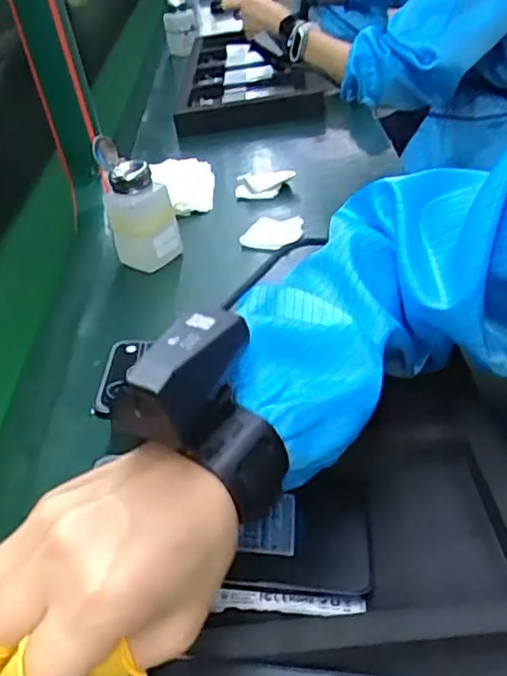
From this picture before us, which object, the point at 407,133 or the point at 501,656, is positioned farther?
the point at 407,133

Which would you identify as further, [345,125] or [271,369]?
[345,125]

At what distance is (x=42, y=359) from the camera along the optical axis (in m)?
0.548

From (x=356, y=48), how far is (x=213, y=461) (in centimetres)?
74.0

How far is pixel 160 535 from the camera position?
242 millimetres

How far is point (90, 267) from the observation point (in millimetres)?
681

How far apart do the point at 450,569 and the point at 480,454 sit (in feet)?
0.256

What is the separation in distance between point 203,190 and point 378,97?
0.273 meters

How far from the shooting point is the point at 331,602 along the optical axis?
13.31 inches

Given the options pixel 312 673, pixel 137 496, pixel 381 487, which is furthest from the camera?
pixel 381 487

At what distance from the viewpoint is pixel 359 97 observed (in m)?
0.874

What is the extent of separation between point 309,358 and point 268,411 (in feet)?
0.113

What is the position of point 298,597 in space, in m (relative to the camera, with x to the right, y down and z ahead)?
(0.023, 0.134, 0.340)

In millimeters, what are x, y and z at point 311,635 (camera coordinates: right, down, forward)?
(27, 140, 311)

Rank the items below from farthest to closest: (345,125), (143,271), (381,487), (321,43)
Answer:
1. (321,43)
2. (345,125)
3. (143,271)
4. (381,487)

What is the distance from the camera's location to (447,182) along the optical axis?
15.55 inches

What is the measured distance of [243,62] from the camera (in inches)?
42.96

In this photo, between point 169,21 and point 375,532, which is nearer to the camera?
point 375,532

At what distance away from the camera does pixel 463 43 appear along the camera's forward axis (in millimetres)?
816

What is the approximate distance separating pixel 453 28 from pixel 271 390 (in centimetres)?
70.0

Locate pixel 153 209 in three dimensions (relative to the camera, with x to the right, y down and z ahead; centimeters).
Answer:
(-9.5, -12.2, 61.1)

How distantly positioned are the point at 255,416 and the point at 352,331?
67mm

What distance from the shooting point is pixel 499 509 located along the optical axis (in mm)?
358
